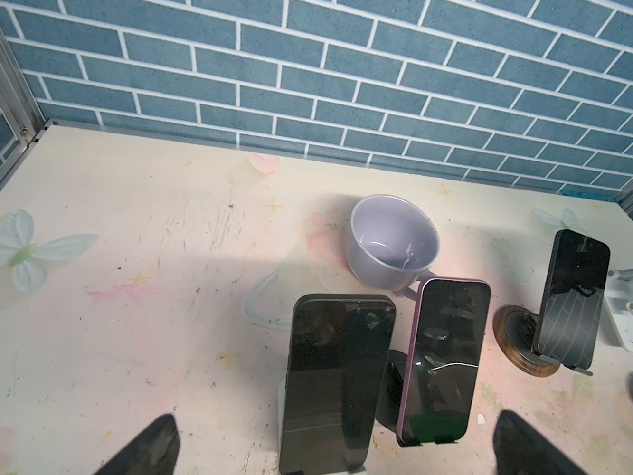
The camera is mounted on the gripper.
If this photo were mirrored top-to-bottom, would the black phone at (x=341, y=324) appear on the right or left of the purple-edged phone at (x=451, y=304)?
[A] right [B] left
[B]
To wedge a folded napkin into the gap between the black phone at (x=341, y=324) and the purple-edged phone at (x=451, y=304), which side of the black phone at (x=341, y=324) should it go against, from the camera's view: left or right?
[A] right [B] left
[A]
